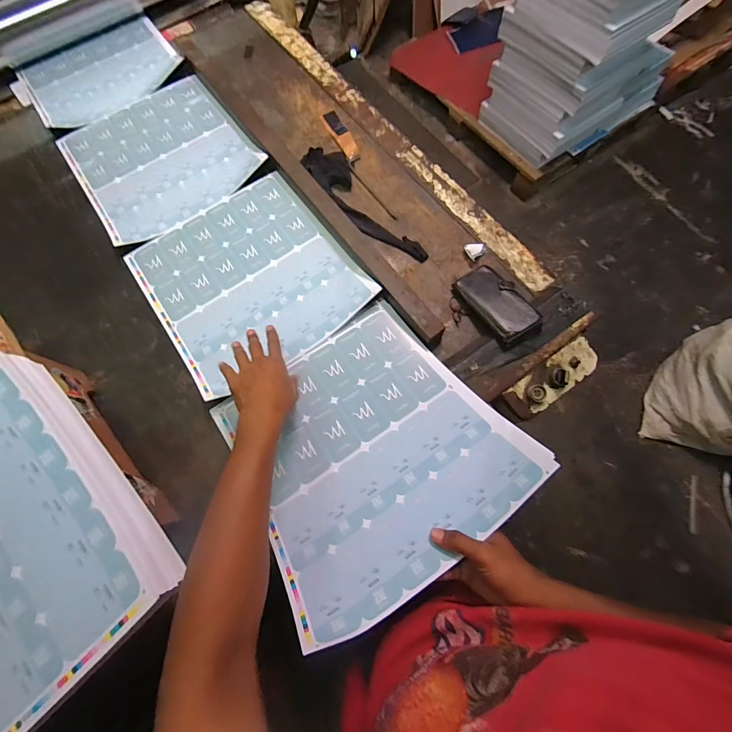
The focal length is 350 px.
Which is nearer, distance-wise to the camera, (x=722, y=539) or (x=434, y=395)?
(x=434, y=395)

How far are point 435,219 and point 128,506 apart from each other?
68.6cm

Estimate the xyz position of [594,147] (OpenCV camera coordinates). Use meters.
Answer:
(1.121, -1.069, 1.723)

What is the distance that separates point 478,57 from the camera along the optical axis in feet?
5.127

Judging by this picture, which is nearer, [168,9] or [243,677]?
[243,677]

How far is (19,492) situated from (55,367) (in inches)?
10.38

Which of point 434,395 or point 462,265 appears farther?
point 462,265

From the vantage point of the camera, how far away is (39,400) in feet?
1.396

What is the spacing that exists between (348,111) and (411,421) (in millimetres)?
740

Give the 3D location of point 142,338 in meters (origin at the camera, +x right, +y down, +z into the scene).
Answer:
(-0.417, -0.051, 0.656)

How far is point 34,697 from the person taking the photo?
0.332 meters

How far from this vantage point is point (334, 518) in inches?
19.07

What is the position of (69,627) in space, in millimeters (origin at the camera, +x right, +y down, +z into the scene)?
(-291, 257, 345)

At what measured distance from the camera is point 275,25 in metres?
0.928

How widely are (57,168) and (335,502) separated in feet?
3.137

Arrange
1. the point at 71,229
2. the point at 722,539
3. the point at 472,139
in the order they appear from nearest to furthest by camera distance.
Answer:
the point at 71,229, the point at 722,539, the point at 472,139

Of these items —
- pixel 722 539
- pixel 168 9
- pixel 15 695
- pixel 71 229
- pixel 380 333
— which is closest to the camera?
pixel 15 695

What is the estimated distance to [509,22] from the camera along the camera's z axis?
1373 mm

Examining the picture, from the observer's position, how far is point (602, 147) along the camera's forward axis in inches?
68.82

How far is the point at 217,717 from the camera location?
10.35 inches

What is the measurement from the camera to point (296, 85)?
0.848 meters

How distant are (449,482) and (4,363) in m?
0.576

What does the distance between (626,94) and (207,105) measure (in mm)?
1775
